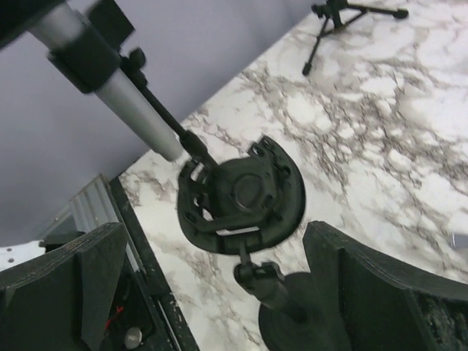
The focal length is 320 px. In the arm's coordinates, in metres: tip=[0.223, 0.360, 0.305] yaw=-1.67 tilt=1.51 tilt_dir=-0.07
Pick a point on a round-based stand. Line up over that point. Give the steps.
Round-based stand: at (301, 345)
Spot straight below the gripper: (328, 340)
Gap right in the image ≈ -0.029 m
Gap up in the image ≈ -0.005 m
Image right, in the arm's axes = (cos(yaw), sin(yaw)) = (cos(-1.67), sin(-1.67)) = (-0.099, -0.995)
Image up, in the arm's axes = (-sin(yaw), cos(yaw)) = (0.995, -0.099)
Move = gap right × image right + gap up × image up = -0.029 × (-0.099, -0.995) + (-0.005) × (0.995, -0.099) = (-0.002, 0.029) m
New position = tip + move = (0.223, 0.360) + (-0.002, 0.029) = (0.221, 0.389) m
Distance to move = √((-0.002)² + 0.029²) = 0.029 m
Lined up already (within 0.02 m)? 0.029 ≥ 0.02, so no
